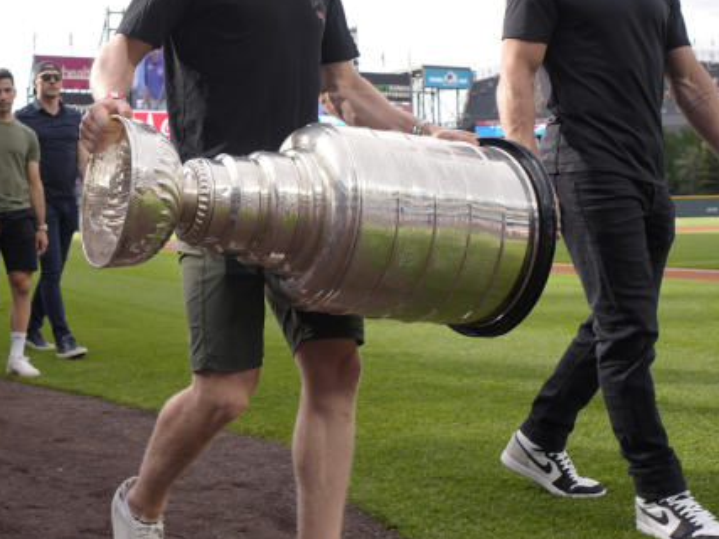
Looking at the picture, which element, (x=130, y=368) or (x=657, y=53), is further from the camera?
(x=130, y=368)

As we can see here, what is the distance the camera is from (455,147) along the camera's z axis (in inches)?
86.8

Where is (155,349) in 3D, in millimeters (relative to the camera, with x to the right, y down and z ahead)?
(-1720, 680, 8292)

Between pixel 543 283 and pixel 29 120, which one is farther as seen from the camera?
pixel 29 120

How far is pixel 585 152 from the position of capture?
3639 millimetres

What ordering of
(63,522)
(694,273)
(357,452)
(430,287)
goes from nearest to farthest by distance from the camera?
(430,287), (63,522), (357,452), (694,273)

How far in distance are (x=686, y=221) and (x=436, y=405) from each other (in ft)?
138

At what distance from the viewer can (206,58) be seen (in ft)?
9.09

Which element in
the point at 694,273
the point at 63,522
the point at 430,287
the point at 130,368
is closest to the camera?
the point at 430,287

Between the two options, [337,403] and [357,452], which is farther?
[357,452]

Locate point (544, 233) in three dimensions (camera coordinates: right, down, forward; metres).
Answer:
(0.38, -0.08, 2.18)

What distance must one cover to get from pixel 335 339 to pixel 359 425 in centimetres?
253

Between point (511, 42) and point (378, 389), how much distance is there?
10.0ft

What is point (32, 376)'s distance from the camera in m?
6.85

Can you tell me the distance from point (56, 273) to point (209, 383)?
5.60m

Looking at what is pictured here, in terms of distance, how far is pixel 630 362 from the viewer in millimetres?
3600

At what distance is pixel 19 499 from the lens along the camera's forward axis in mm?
3943

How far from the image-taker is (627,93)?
366 cm

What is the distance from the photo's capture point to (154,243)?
1993 millimetres

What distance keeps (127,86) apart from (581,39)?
1849 millimetres

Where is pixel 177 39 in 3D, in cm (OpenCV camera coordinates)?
(-52, -66, 278)

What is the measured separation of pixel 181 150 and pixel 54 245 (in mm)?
5646

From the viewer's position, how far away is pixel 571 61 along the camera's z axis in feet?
12.1
